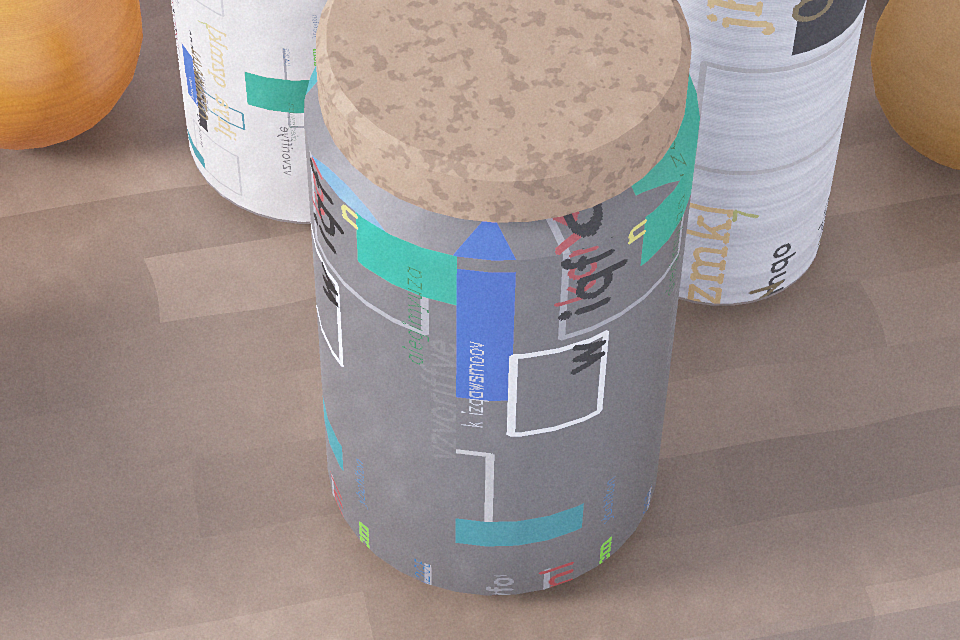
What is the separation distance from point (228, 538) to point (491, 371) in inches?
4.18

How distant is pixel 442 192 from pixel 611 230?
0.109ft

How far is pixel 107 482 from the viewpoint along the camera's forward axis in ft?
1.776

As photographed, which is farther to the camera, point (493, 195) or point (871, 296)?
point (871, 296)

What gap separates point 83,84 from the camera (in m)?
0.575

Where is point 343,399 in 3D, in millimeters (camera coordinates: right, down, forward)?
(-28, 17, 489)

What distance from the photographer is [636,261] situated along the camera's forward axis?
0.443 m

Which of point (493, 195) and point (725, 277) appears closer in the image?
point (493, 195)

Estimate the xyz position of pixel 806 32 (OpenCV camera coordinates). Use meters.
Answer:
(0.070, -0.061, 0.501)

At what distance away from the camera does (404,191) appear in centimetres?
42.4

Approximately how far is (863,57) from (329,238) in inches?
9.00

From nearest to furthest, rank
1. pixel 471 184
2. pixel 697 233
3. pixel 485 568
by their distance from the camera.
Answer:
pixel 471 184 → pixel 485 568 → pixel 697 233

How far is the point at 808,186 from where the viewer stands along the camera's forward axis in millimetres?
547

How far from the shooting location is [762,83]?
0.511 m

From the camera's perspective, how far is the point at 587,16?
43.8cm

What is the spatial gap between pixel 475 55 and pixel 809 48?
0.104 m

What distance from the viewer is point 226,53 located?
1.791 ft
